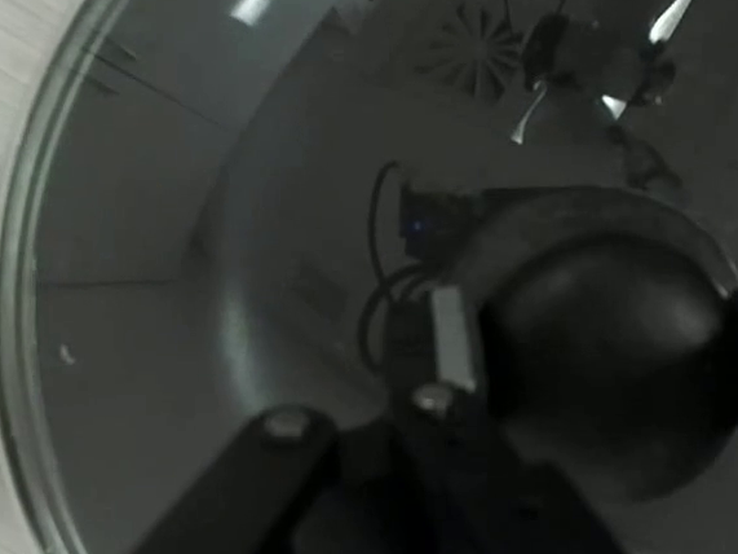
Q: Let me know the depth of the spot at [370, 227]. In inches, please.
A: 8.5
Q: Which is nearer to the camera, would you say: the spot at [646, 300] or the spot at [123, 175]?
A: spot at [646, 300]
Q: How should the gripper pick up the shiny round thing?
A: By its black knob, gently
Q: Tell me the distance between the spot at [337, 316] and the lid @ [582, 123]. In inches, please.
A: 2.8
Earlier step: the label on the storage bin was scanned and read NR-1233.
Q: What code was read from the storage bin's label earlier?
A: The label on the storage bin read NR-1233.
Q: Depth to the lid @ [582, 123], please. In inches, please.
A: 8.3
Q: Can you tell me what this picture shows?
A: A close-up of a shiny, round, lid-like object with a black knob, with dark gripper parts in front and the room reflected in its surface.
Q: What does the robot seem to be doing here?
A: It seems to be reaching for the black knob on a shiny lid.
